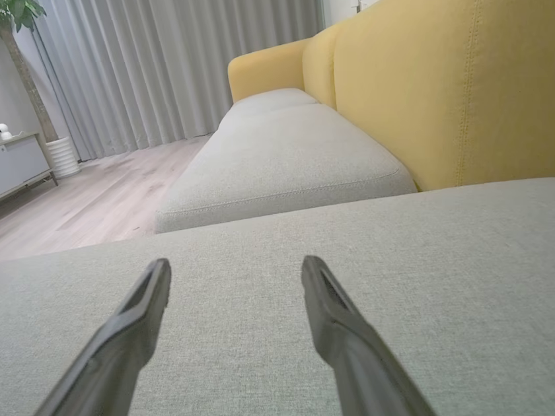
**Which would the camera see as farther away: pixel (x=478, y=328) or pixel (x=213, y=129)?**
Pixel (x=213, y=129)

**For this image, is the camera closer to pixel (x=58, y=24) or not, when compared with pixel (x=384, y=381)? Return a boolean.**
False

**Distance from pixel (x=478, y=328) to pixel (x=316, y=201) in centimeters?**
43.8 centimetres

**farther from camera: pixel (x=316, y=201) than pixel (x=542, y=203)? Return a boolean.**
True

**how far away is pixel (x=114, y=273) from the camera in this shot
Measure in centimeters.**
36.5 centimetres

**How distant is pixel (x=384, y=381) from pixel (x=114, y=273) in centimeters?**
37.3 centimetres

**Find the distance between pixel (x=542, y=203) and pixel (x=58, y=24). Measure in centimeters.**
438.0 centimetres

